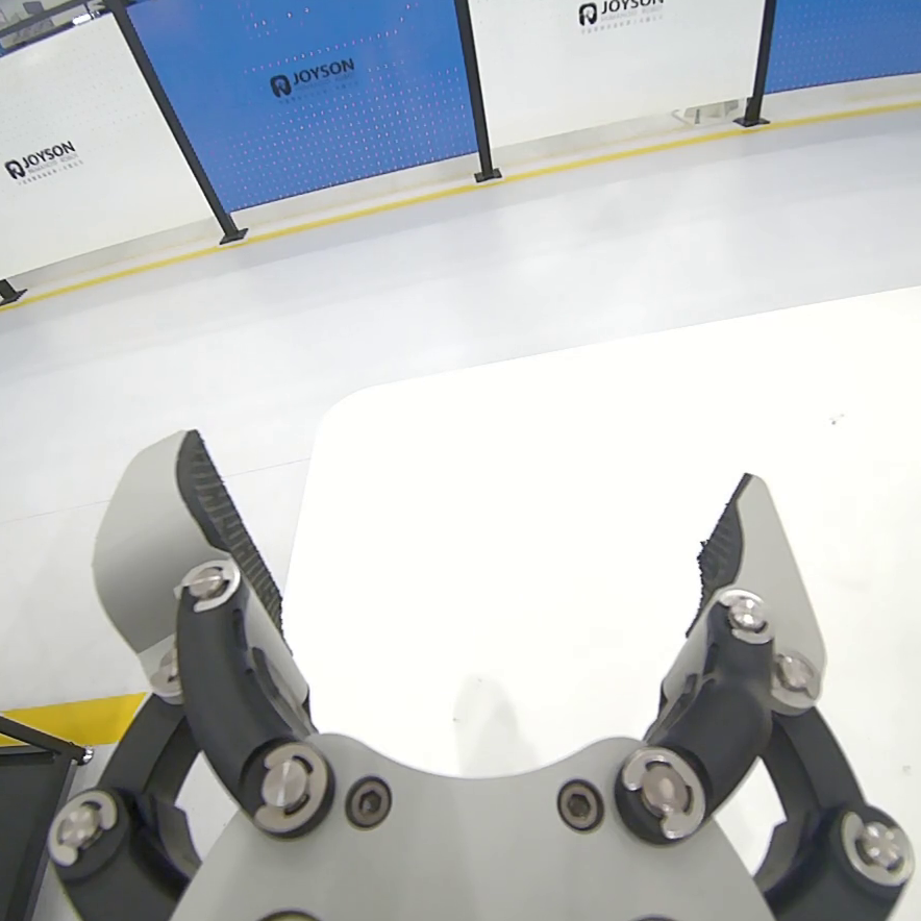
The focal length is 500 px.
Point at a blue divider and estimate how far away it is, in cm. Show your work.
Location: (306, 71)
Edge pixels: (172, 103), (458, 33)
Size in pixels = √((458 − 172)² + (103 − 33)²) = 294 px
True size ≈ 135.4 cm
Distance from the camera = focal length × true size ÷ size in pixels = 500 × 135.4 ÷ 294 = 230.3 cm
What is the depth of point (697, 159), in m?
2.354
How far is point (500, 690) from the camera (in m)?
0.260
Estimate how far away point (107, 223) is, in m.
2.505
